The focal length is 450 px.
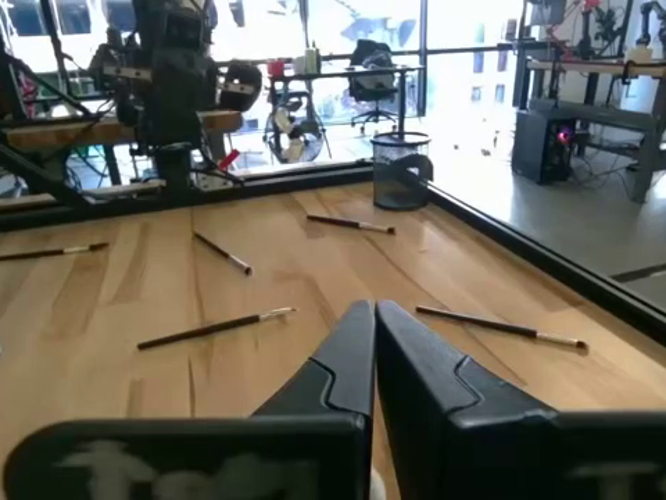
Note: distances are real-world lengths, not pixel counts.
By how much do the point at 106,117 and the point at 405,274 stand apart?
150.3cm

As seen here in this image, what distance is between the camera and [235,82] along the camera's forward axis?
1.861ft

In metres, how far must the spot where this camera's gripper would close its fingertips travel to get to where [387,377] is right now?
0.022

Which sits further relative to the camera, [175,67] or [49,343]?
[175,67]

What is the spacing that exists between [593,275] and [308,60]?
4.014 meters

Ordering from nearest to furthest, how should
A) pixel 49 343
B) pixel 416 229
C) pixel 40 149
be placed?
1. pixel 49 343
2. pixel 416 229
3. pixel 40 149

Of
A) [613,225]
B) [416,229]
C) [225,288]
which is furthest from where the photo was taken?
[613,225]

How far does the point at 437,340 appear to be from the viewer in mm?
82

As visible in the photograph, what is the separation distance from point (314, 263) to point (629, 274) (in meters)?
2.097

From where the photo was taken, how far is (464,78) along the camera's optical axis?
4.621m

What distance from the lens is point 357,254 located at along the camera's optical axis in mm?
527

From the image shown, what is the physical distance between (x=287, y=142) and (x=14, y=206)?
10.535 feet

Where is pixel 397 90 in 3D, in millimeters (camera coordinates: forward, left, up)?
(4656, -669, 1643)

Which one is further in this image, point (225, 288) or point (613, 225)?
point (613, 225)

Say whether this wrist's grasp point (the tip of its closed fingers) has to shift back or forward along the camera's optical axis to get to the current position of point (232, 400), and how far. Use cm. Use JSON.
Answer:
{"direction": "forward", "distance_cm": 21.4}

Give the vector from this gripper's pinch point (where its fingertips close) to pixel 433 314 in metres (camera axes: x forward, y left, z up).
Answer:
(0.301, -0.080, -0.040)

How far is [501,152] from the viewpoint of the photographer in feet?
13.319

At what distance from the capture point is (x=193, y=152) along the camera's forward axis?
73.0cm

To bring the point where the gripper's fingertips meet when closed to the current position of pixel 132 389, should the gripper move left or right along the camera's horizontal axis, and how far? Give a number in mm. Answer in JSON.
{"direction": "left", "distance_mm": 161}

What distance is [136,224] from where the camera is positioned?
0.651 m

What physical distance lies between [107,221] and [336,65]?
402.1 centimetres

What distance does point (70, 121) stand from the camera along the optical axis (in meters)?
1.588

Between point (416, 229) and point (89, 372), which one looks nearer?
point (89, 372)

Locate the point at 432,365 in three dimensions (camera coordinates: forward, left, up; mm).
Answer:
(71, -16, -18)

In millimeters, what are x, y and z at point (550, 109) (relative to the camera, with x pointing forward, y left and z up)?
(3251, -1582, 1025)

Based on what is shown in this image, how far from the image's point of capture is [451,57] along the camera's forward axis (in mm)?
4544

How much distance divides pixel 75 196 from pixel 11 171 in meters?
0.084
